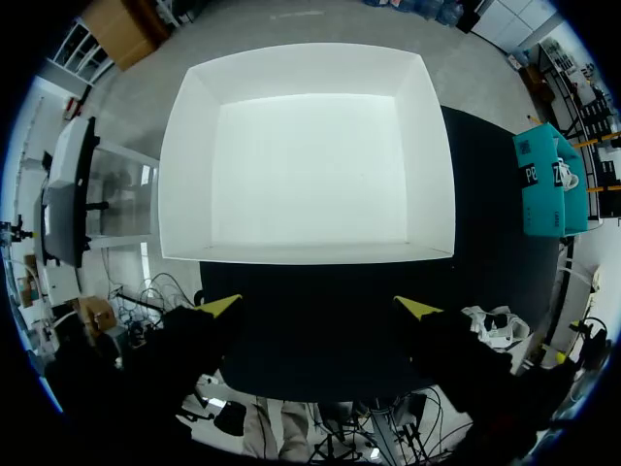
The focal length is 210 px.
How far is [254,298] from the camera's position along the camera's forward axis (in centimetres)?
36.1

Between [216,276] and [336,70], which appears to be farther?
[216,276]

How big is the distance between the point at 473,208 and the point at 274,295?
452 mm

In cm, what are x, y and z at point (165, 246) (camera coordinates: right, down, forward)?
(-20.2, 2.3, 22.2)

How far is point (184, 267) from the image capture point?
1.180 metres

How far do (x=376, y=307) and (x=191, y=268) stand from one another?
1.260m

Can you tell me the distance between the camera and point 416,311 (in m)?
0.076

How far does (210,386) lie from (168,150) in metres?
1.824

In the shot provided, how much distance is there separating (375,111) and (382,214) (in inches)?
8.08

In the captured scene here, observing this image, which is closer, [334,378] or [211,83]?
[211,83]

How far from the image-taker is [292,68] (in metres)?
0.275

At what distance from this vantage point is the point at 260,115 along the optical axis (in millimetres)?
347

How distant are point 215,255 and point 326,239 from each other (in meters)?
0.185

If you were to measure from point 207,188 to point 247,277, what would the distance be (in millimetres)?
182

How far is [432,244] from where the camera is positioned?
26.4cm

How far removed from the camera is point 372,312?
357mm

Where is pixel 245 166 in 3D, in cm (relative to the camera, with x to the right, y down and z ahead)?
(-12.7, -11.5, 35.1)

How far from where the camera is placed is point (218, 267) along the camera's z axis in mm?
360

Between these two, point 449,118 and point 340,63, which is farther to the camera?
point 449,118

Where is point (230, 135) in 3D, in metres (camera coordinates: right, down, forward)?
(-0.167, -0.184, 0.350)

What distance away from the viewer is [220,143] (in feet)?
1.149
